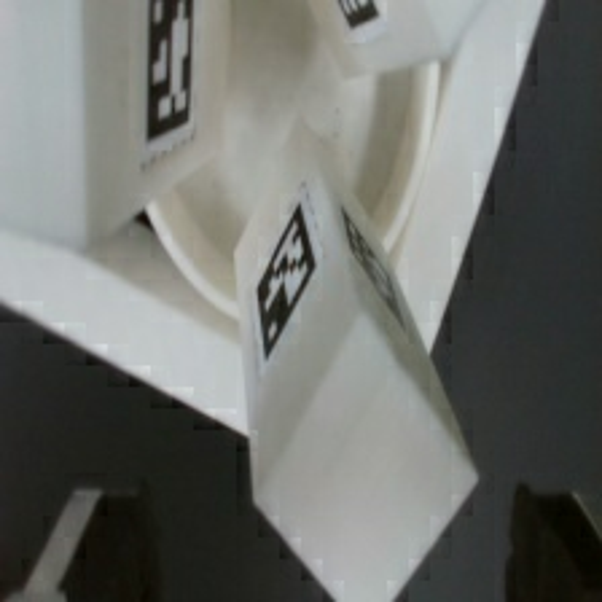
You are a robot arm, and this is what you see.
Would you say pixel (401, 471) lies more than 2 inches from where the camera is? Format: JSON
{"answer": true}
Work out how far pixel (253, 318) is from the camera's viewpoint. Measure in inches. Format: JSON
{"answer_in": 4.8}
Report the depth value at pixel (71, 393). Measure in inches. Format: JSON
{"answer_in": 7.6}
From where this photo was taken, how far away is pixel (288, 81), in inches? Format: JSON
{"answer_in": 6.0}
